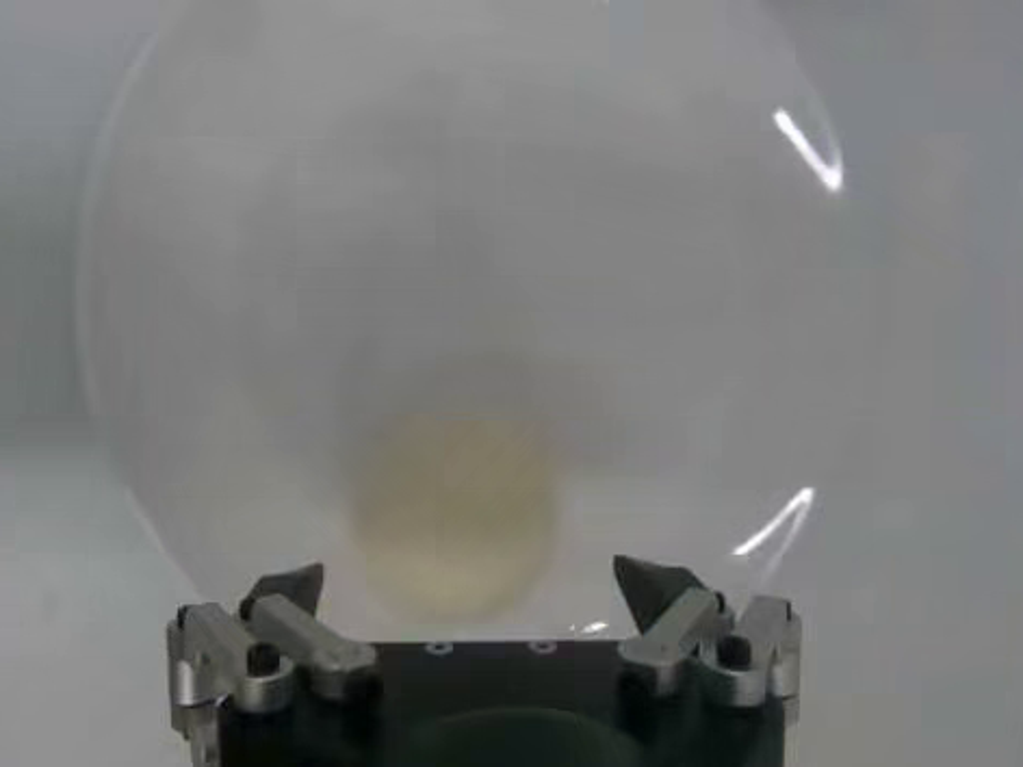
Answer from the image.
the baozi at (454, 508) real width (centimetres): 8
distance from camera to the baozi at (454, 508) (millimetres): 295
